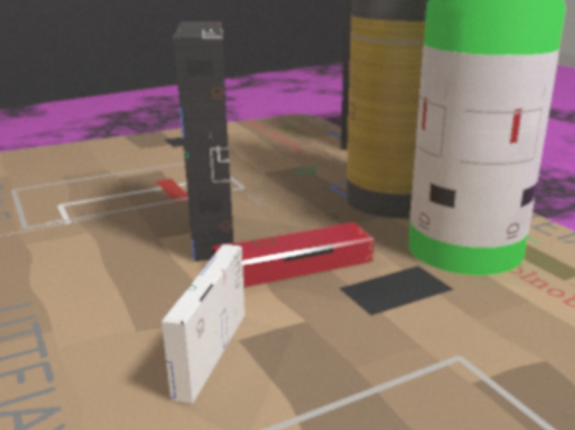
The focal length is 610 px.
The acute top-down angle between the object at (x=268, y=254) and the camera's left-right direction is 21 degrees.
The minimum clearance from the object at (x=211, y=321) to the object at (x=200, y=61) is 5 cm.
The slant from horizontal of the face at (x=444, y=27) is 90 degrees.
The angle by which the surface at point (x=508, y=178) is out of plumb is 0 degrees.
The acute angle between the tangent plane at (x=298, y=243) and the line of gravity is 89 degrees.
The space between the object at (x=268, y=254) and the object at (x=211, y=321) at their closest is 2 cm.
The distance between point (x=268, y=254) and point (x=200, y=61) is 9 cm.
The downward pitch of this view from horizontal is 23 degrees.
